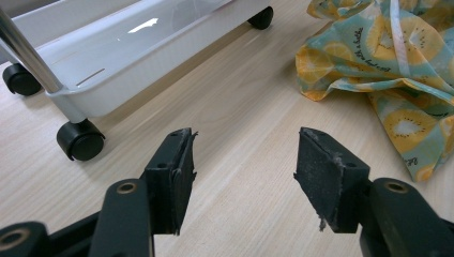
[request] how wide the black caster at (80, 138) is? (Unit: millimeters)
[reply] 40 millimeters
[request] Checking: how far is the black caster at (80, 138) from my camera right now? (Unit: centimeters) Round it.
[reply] 22 centimeters
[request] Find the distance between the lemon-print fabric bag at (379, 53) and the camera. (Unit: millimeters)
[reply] 205 millimeters
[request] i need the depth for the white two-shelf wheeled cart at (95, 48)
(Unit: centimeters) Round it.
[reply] 30 centimeters
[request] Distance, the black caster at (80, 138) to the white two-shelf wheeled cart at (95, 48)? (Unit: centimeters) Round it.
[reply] 15 centimeters
